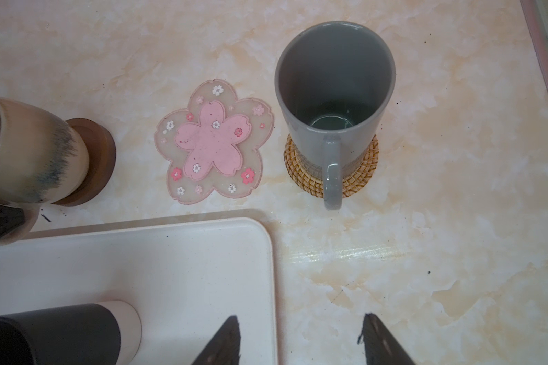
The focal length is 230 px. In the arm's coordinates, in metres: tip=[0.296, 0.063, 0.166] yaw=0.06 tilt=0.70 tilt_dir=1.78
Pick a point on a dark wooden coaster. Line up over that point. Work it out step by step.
Dark wooden coaster: at (99, 157)
Going straight down, the gripper lands at: (315, 283)
Error right in the picture ≈ -0.269 m
Error up in the picture ≈ 0.140 m
Picture right, in the arm's axes = (cos(yaw), sin(yaw)) = (cos(0.06), sin(0.06)) = (0.998, 0.060)
Picture up, in the arm's axes = (-sin(yaw), cos(yaw)) = (-0.060, 0.998)
Move = error right × picture right + error up × picture up = -0.269 × (0.998, 0.060) + 0.140 × (-0.060, 0.998) = (-0.277, 0.124) m
Goal = tip + move = (0.296, 0.063) + (-0.277, 0.124) = (0.019, 0.187) m
Distance to move = √((-0.277)² + 0.124²) = 0.303 m
Already lined up (within 0.02 m)? 0.303 ≥ 0.02, so no
